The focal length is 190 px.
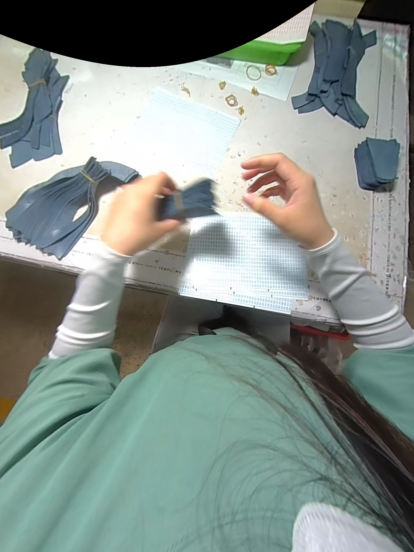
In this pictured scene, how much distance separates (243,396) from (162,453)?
8.1 cm

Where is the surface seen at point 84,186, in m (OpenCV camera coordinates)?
(-0.223, -0.162, 0.353)

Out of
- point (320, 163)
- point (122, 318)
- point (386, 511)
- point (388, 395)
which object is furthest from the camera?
point (122, 318)

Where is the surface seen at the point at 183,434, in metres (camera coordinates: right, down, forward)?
(-0.018, 0.121, 0.149)

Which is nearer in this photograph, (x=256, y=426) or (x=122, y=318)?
(x=256, y=426)

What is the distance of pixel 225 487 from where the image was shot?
0.400 ft

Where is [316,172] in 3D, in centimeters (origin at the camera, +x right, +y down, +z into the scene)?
(22.8, -21.5, 40.4)

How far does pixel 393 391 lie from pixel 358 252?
238mm

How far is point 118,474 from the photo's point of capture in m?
0.12

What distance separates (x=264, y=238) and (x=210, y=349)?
234mm

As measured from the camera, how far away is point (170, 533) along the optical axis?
10.4 cm

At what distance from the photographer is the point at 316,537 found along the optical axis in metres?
0.10

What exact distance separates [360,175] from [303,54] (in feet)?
1.07

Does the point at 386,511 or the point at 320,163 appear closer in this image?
the point at 386,511

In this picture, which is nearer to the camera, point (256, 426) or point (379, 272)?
point (256, 426)

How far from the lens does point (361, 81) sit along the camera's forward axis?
0.44 m

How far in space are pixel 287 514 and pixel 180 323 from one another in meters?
0.45

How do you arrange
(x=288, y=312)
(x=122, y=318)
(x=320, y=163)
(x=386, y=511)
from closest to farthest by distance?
(x=386, y=511) < (x=288, y=312) < (x=320, y=163) < (x=122, y=318)

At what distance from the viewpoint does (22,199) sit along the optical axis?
356mm

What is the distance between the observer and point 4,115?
1.362 feet

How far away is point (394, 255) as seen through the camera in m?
0.36

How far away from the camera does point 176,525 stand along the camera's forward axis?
10.7 centimetres

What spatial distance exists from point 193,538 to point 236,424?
0.07 meters
